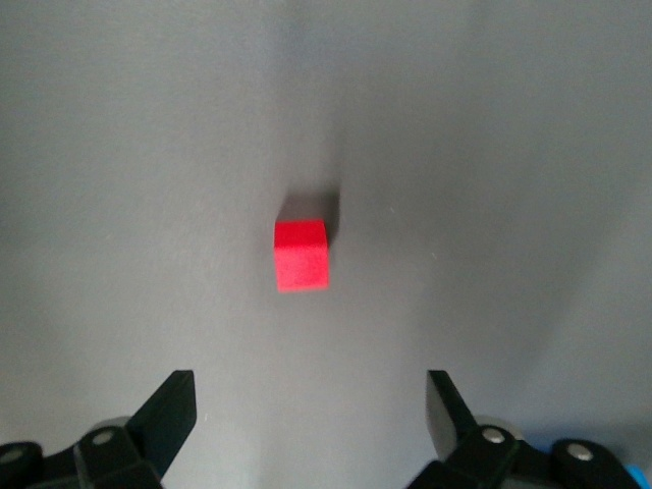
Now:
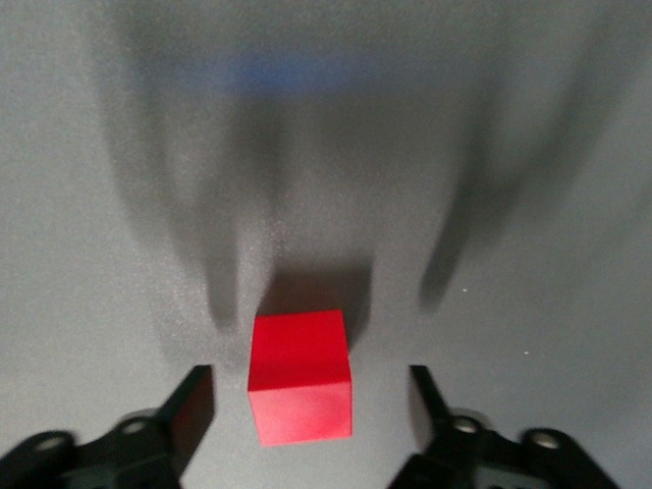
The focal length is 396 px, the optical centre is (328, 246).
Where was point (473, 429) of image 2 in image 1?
on the gripper
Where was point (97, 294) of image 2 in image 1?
[189, 206]
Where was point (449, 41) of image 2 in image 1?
[372, 74]
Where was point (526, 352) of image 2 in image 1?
[435, 253]
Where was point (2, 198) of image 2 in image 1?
[151, 148]
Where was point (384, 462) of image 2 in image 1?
[353, 338]
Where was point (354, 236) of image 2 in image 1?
[330, 174]
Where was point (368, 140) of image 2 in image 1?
[336, 121]
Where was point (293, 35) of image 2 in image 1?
[300, 71]
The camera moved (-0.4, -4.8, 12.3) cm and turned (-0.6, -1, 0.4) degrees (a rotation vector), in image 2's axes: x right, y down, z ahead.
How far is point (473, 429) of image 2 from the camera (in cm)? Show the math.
Match in image 1: it moves with the camera, so can't triangulate
Depth by eye ≈ 10.5 cm
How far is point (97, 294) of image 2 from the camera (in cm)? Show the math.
Match in image 1: (189, 206)
Lens distortion: small
Corrected for the turn = (189, 206) rotated by (0.6, 1, -0.4) degrees = (196, 203)
Shift in x = 196 - 97 = 99 px
Pixels from centre = 196 - 328 = -132 px
Depth = (focal length · move right - pixels from centre · move ahead) / shift = (396 · (-0.4) - (-132) · 12.3) / 99 = (-158.4 - (-1623.6)) / 99 = 1465.2 / 99 = 14.8 cm
